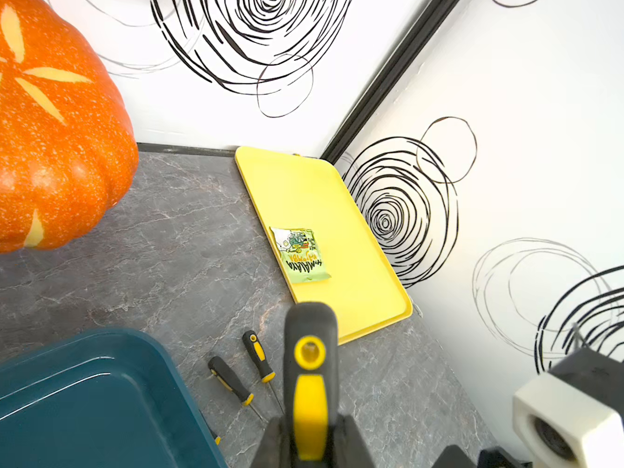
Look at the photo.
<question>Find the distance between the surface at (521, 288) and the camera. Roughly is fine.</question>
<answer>The surface at (521, 288) sits about 56 centimeters away.</answer>
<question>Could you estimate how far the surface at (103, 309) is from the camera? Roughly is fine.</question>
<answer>About 32 centimeters from the camera.</answer>
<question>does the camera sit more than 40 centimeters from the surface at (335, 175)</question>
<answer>yes</answer>
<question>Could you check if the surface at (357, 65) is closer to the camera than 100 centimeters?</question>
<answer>yes</answer>
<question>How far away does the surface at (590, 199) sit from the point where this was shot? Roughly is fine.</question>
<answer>Somewhere near 49 centimeters.</answer>
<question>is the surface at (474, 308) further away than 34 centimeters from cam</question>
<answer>yes</answer>
